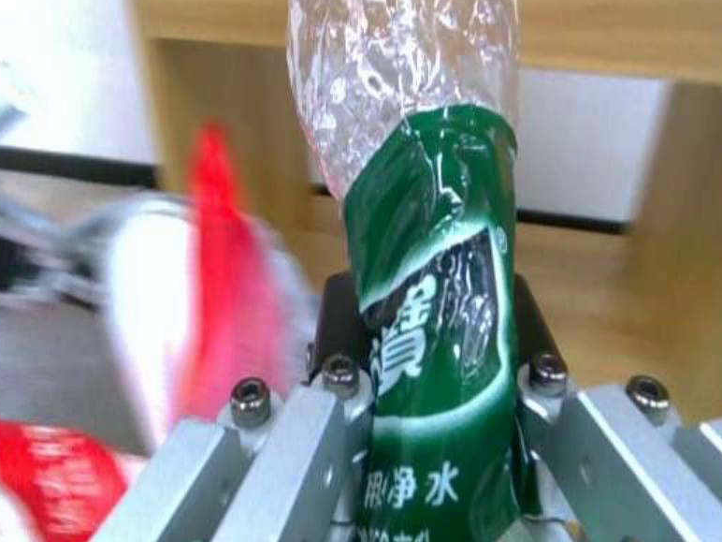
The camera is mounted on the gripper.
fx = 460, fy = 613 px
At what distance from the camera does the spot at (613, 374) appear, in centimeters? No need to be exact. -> 53 cm, roughly.
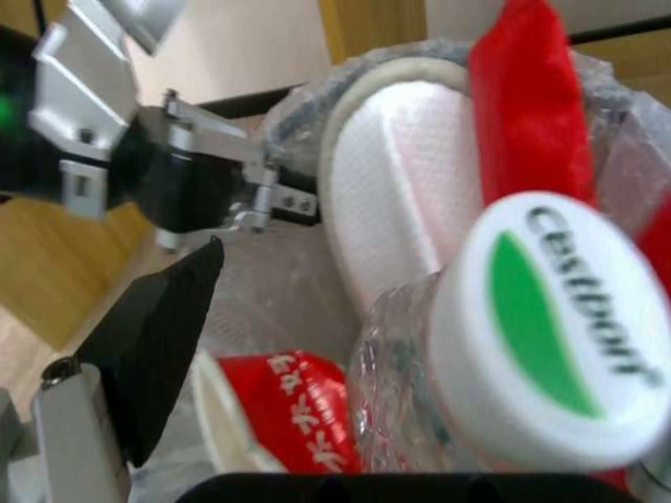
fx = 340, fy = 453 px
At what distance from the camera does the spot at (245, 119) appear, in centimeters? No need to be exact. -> 97 cm, roughly.
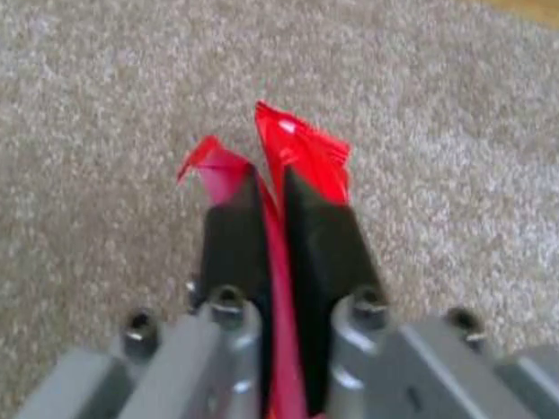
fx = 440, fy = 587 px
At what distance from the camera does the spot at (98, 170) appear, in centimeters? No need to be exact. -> 18 cm, roughly.
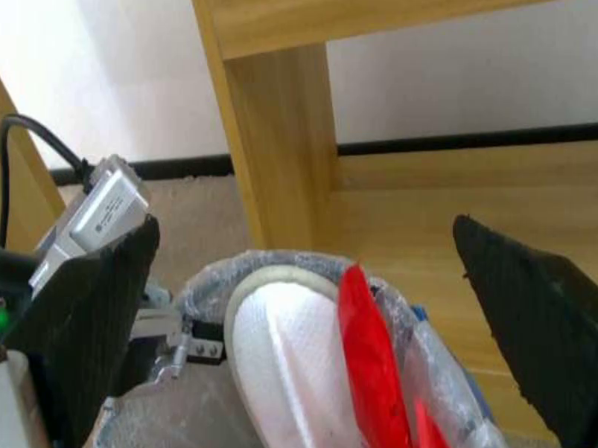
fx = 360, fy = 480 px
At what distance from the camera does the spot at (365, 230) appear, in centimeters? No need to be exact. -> 60 cm, roughly.
